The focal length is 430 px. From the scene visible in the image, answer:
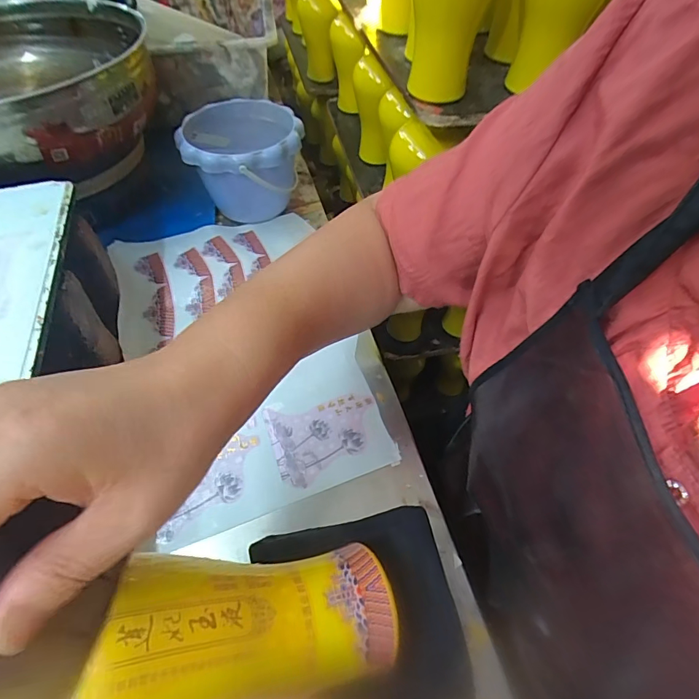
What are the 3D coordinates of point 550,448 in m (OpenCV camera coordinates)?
(0.109, 0.054, 0.234)

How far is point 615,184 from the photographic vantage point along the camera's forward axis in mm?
200

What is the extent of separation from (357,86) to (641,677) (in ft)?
2.672

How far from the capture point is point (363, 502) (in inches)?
14.99

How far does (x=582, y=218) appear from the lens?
216 mm

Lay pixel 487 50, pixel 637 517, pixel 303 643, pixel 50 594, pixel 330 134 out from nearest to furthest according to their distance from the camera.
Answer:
1. pixel 50 594
2. pixel 637 517
3. pixel 303 643
4. pixel 487 50
5. pixel 330 134

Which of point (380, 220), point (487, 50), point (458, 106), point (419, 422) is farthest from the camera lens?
point (419, 422)

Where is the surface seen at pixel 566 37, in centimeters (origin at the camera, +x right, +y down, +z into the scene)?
(24.2, -34.9, 48.2)

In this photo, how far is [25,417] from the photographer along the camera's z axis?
0.470 ft

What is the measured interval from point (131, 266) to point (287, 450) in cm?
33.3

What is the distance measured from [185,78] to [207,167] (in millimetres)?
337

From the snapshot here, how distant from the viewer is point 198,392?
0.611ft

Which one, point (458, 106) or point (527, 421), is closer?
point (527, 421)

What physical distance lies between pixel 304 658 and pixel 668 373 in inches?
8.75

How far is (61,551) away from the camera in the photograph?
0.506 ft

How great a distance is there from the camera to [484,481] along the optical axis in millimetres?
300

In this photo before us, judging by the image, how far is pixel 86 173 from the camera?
511mm

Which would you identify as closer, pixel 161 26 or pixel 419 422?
pixel 161 26

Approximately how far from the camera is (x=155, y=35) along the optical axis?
0.723 metres

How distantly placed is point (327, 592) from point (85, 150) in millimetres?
510

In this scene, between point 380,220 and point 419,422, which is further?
point 419,422

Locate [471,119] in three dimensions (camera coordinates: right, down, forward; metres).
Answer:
(0.135, -0.255, 0.478)

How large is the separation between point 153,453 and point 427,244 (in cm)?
21.0
